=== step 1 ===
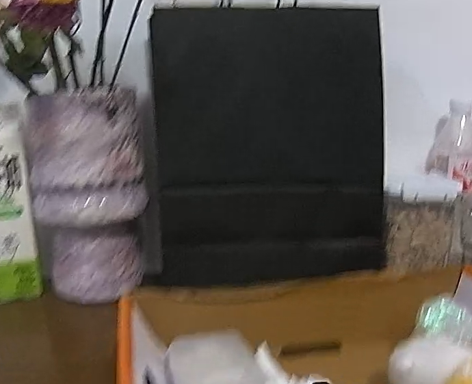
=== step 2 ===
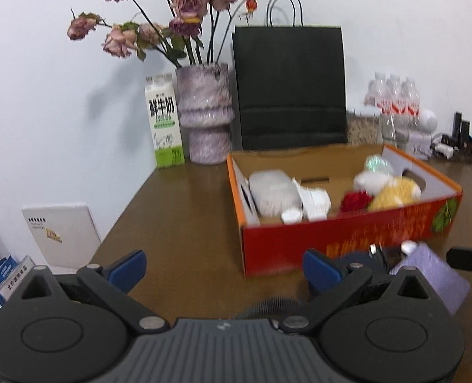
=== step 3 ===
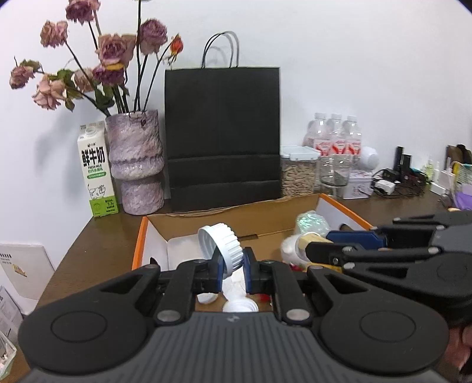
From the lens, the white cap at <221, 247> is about 14 cm away.
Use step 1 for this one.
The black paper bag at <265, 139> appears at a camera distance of 56 cm.
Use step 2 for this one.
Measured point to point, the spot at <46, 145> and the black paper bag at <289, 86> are 83 cm apart.
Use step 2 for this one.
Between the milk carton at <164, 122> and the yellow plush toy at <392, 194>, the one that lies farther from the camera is the milk carton.
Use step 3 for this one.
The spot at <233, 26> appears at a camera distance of 47 cm.
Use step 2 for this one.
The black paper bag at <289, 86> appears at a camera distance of 52 cm.
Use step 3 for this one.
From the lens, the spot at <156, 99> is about 51 cm away.
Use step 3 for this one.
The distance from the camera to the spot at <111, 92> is 39 cm.
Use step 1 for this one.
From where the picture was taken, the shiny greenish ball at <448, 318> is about 39 cm away.
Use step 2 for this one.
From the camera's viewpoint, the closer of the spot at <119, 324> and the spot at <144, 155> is the spot at <119, 324>.
